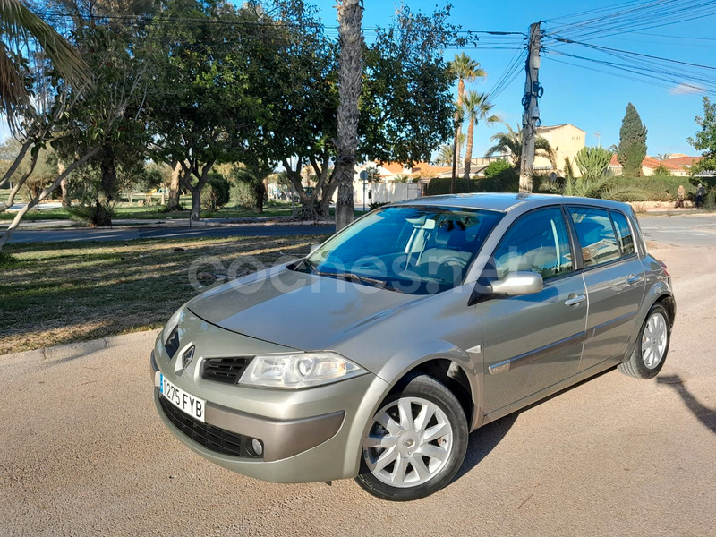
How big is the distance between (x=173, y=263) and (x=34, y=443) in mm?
7644

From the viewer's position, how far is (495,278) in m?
3.38

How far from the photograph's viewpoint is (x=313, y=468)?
8.56 feet

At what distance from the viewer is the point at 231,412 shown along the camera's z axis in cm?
263

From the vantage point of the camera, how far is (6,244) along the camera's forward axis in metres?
14.1

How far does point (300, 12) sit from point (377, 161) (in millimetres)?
8072

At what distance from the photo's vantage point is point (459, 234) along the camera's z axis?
12.2 ft

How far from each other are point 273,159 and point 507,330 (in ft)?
78.1

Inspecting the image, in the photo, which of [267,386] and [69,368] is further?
[69,368]

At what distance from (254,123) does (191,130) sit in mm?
2645

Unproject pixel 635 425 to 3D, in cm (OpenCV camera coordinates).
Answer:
(194, 110, 382)

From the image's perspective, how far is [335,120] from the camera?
82.3 feet

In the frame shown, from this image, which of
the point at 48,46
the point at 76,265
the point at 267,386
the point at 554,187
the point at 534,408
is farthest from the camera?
the point at 554,187

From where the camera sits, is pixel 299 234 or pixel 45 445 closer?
pixel 45 445

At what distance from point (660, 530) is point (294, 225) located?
22.3 m

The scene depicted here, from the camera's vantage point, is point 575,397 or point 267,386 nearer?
point 267,386

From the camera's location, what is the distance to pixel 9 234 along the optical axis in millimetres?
8391

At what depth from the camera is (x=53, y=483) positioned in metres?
3.01

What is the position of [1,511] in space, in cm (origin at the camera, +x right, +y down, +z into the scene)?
(-179, 122, 274)

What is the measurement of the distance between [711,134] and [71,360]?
131ft

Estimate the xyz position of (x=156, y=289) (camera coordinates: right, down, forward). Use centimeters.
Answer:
(-299, 31, 809)

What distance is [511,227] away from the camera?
11.9ft

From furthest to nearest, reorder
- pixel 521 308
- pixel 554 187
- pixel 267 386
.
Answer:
pixel 554 187 > pixel 521 308 > pixel 267 386
